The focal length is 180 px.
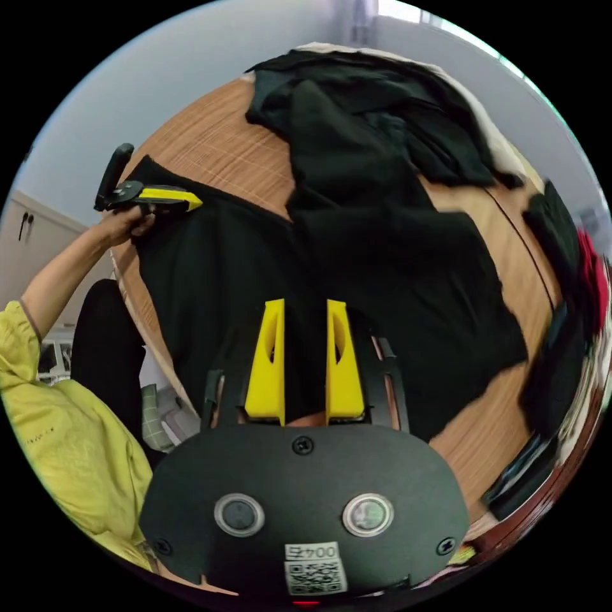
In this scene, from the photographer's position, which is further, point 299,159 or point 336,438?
point 299,159

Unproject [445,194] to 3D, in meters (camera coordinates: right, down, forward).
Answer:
(0.267, -0.221, 0.239)

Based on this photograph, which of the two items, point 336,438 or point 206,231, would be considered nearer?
point 336,438

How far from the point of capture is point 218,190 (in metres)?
0.260

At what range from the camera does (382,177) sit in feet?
0.695

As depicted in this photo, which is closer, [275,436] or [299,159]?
[275,436]

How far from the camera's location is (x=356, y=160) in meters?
0.210

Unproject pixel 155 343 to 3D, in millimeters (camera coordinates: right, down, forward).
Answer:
(-279, 63, 251)

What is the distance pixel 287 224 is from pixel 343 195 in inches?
3.67

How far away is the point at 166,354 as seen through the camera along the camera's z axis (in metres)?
0.248

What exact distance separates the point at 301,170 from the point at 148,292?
1.116 ft

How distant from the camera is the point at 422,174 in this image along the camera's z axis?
9.47 inches

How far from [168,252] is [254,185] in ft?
0.642

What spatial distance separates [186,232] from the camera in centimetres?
24.7

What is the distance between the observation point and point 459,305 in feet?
0.669

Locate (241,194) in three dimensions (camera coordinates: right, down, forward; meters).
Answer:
(-0.116, -0.201, 0.261)

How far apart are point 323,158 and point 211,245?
22.1 cm

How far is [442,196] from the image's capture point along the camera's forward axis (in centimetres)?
23.9

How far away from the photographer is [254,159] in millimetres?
268

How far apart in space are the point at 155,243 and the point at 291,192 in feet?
0.924

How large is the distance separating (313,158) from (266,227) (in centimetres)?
13.6
